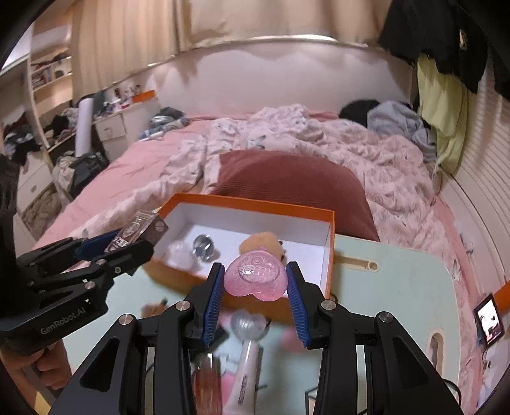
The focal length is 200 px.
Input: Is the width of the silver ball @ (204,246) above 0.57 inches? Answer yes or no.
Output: Yes.
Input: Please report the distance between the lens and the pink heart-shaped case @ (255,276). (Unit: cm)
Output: The pink heart-shaped case @ (255,276) sits about 11.2 centimeters away.
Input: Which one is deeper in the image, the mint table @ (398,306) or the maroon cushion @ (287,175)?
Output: The maroon cushion is more distant.
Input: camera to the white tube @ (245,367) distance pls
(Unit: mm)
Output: Approximately 145 millimeters.
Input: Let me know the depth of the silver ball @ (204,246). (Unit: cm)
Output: Roughly 26.2 centimeters.
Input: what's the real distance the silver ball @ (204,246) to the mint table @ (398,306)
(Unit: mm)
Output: 275 millimeters
